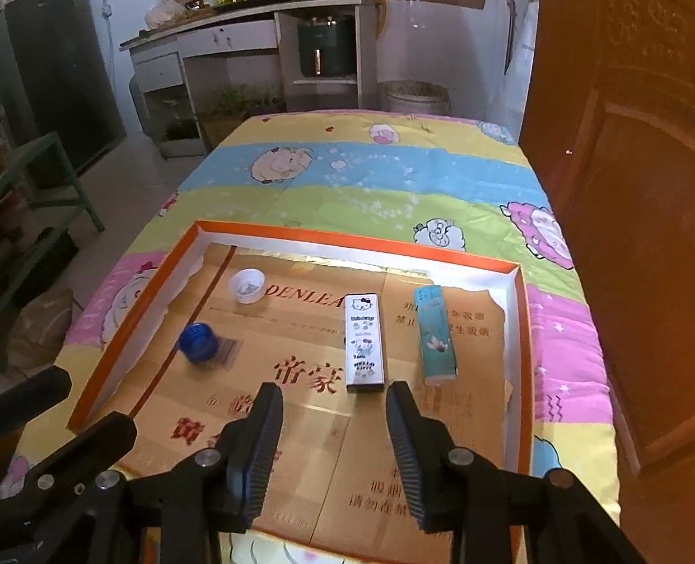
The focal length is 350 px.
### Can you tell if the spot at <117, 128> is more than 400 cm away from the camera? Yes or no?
no

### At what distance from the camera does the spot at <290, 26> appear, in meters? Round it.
approx. 1.14 m

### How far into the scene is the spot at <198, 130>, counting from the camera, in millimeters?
approx. 1528 mm

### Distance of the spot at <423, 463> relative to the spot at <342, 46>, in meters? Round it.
approx. 1.54 m

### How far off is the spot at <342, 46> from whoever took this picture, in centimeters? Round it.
approx. 121 cm

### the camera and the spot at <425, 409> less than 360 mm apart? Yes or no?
yes

